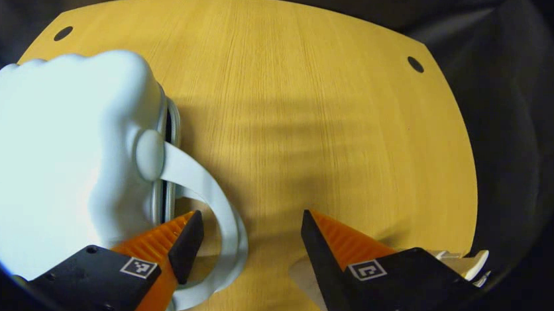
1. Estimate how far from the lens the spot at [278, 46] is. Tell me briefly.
Roughly 0.307m from the viewpoint.
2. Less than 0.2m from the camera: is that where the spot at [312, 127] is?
nope
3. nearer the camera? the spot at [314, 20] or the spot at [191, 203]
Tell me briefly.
That would be the spot at [191, 203].
